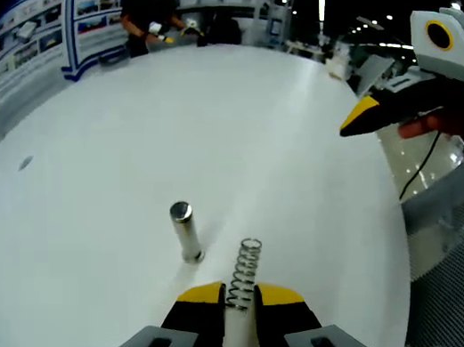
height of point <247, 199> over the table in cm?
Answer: 0.0
